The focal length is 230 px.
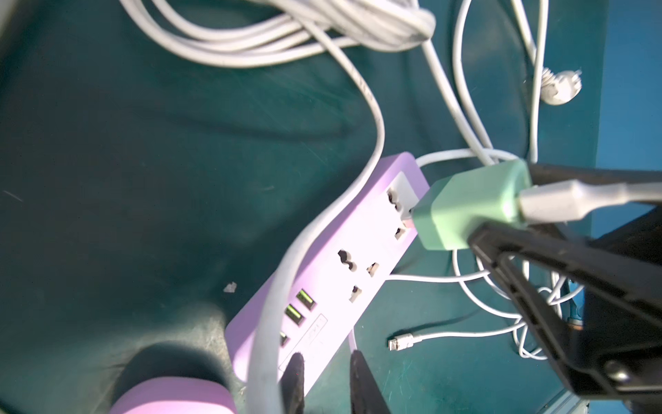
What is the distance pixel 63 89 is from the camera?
0.10 m

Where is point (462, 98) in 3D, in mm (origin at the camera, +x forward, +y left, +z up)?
(208, -123, 107)

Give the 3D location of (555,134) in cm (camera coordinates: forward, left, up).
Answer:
(32.0, -31.6, 11.8)

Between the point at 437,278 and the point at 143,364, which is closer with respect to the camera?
the point at 143,364

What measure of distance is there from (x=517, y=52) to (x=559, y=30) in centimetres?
11.6

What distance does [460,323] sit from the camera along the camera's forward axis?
0.24 m

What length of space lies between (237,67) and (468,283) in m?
0.27

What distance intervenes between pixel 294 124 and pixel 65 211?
0.12 m

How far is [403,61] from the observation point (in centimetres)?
18.1

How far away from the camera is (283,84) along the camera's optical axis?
0.455ft

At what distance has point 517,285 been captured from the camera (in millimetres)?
103

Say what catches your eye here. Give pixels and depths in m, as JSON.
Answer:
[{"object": "green charger", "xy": [469, 204], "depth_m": 0.105}, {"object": "lilac case", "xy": [172, 397], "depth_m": 0.109}]

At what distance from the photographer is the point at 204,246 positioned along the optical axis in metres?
0.12

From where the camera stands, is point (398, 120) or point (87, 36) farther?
point (398, 120)

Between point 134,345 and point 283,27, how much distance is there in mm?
174

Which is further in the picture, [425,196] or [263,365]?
[425,196]

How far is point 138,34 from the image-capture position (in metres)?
0.11

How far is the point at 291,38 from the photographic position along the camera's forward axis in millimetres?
135
